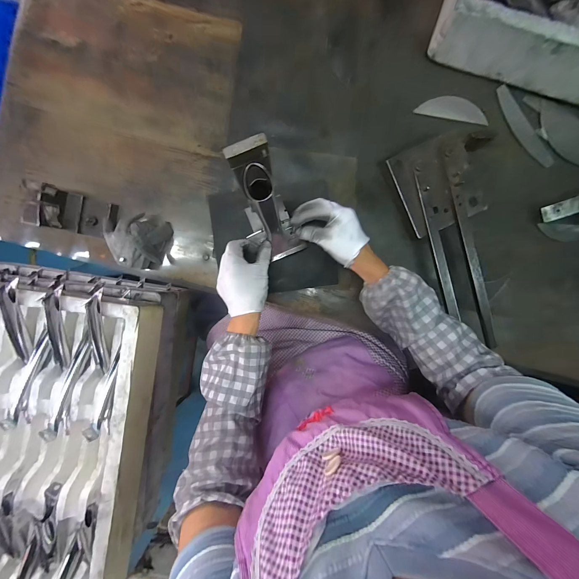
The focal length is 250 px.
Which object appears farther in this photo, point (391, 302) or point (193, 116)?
point (193, 116)

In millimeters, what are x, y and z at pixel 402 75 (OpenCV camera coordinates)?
(190, -359, 421)

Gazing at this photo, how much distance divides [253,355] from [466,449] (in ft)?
0.815

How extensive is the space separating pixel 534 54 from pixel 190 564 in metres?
0.755

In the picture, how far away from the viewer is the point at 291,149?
425 mm

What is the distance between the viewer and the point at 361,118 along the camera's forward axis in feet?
1.403

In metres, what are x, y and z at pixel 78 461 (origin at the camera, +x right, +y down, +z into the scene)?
(-0.378, 0.308, 0.450)

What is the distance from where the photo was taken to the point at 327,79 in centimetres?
42.3

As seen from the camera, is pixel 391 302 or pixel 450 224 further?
pixel 450 224

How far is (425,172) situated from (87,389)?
26.24 inches

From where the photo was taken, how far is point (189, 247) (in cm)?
45.0

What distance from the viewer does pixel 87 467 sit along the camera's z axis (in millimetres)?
451

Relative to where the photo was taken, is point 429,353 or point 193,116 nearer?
point 429,353

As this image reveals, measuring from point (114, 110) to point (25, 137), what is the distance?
0.160 meters

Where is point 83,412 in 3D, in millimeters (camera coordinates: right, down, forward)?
(-348, 207, 425)

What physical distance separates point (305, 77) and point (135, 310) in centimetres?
48.7

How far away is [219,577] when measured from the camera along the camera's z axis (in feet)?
0.723

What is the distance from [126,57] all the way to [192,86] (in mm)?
123

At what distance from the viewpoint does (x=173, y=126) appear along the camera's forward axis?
0.431 metres

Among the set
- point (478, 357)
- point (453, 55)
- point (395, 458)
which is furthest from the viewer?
point (453, 55)

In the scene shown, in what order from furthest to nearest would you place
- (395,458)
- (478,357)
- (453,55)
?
(453,55)
(478,357)
(395,458)

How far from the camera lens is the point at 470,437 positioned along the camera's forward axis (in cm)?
22.7

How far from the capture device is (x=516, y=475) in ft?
0.613
